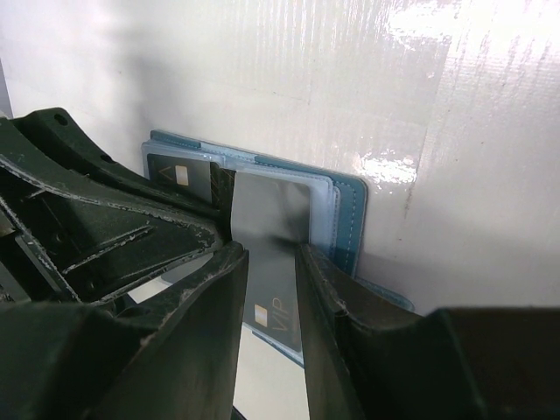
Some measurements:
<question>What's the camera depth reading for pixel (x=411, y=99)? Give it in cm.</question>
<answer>The distance from the camera to pixel (x=411, y=99) is 11.1 centimeters.</answer>
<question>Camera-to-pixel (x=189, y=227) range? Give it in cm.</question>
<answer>Relative to the camera, pixel (x=189, y=227) sits at a depth of 17.4 centimeters.</answer>
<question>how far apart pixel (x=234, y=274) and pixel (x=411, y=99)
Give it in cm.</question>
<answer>A string stretched from pixel (x=234, y=274) to pixel (x=411, y=99) would measure 8.0 centimeters.</answer>
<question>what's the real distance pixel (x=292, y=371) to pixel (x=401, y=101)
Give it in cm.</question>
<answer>As the crow flies, pixel (x=292, y=371) to pixel (x=401, y=101) is 14.9 centimeters.</answer>
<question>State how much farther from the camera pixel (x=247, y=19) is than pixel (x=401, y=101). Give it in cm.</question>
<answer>The range offset of pixel (x=247, y=19) beyond pixel (x=401, y=101) is 3.7 centimeters.</answer>
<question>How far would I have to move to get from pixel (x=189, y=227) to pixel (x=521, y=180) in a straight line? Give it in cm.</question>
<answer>The distance from pixel (x=189, y=227) to pixel (x=521, y=180) is 13.9 centimeters.</answer>
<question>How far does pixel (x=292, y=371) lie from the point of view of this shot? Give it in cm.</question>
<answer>The camera's distance to pixel (x=292, y=371) comes out to 18.7 centimeters.</answer>
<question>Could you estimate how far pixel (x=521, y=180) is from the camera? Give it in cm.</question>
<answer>The camera is separated from pixel (x=521, y=180) by 9.6 centimeters.</answer>
